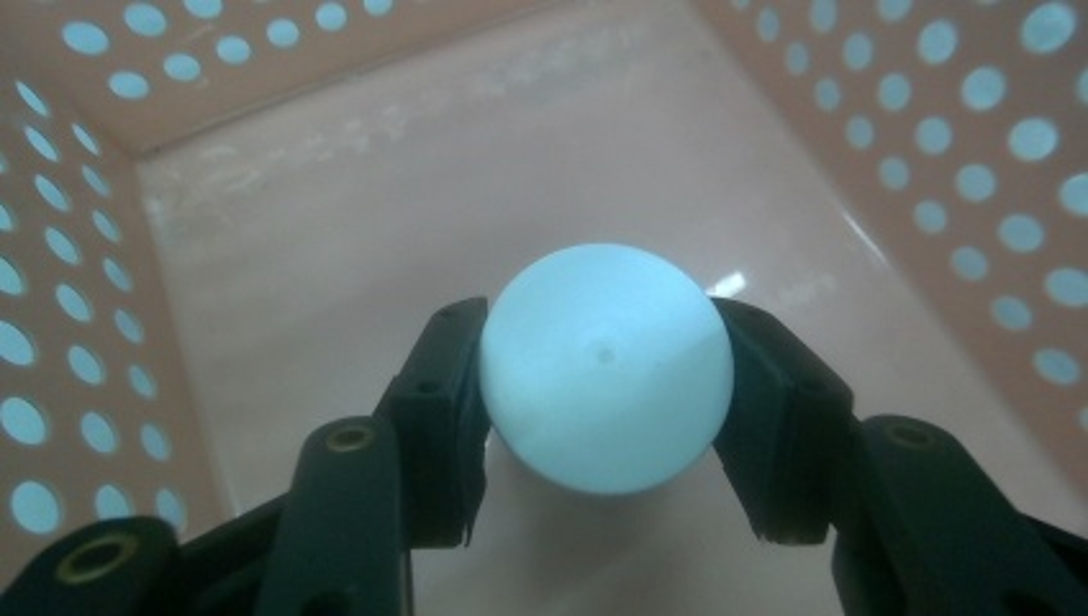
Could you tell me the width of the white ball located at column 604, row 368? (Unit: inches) Looks like 1.4 in.
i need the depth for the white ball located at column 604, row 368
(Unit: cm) Maybe 7.5 cm.
